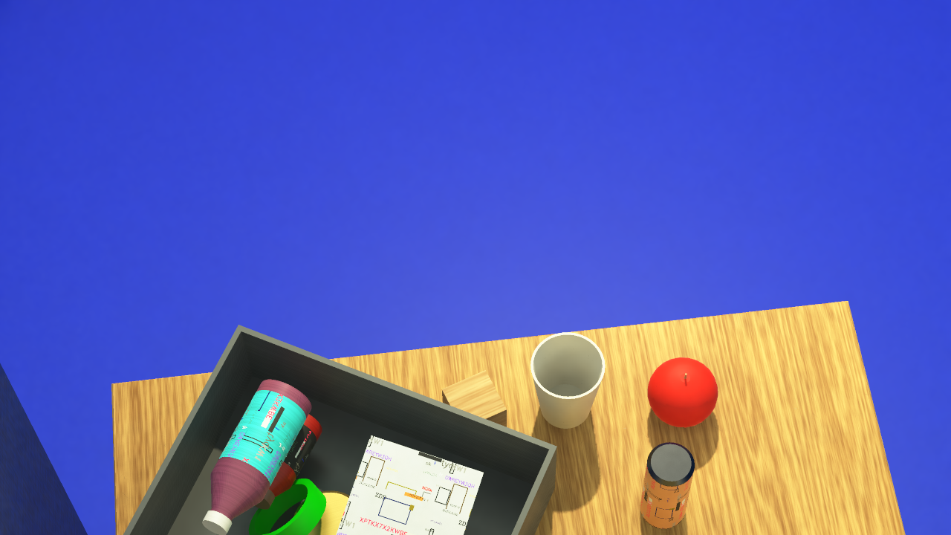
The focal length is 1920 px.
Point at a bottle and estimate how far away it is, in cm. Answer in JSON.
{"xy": [255, 452], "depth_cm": 212.7}
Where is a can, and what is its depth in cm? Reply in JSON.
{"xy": [666, 485], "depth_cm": 212.3}
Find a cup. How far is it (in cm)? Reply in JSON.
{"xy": [567, 377], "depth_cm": 231.3}
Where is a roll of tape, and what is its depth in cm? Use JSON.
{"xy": [284, 503], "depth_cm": 223.0}
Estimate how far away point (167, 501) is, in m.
2.197
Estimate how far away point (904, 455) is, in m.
3.194
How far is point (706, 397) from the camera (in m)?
2.248
